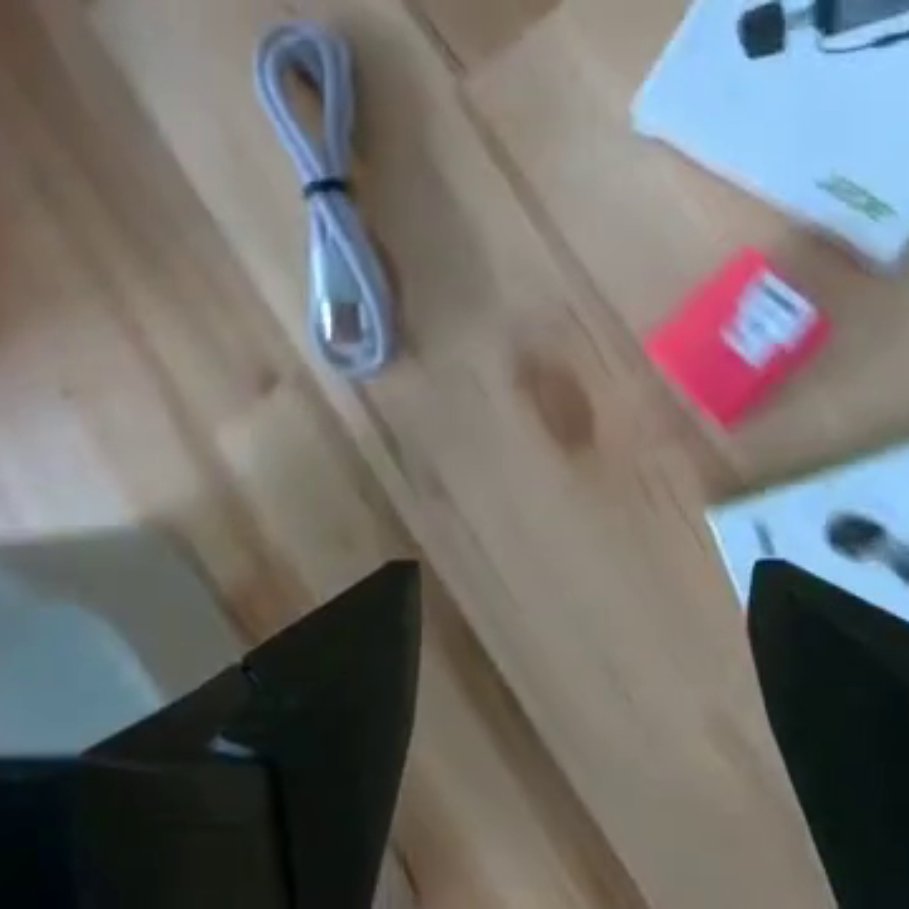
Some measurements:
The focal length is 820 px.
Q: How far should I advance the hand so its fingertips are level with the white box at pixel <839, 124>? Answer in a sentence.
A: Along the gripper's pointing direction, the white box at pixel <839, 124> lies ahead of the fingertips by 13.8 centimetres.
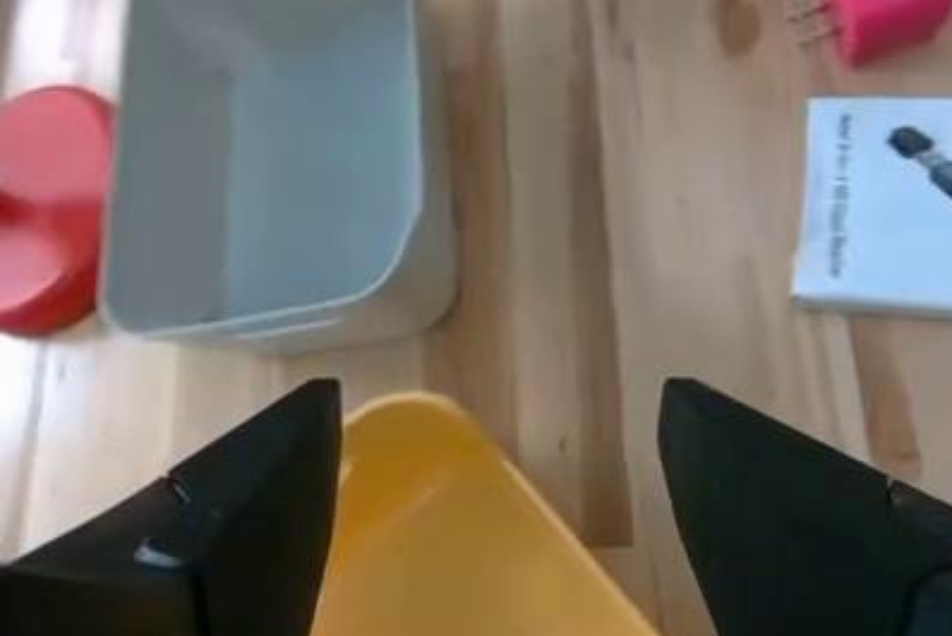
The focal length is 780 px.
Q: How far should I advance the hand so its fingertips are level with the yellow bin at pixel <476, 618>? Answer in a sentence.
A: Along the gripper's pointing direction, the yellow bin at pixel <476, 618> lies ahead of the fingertips by 15.1 centimetres.
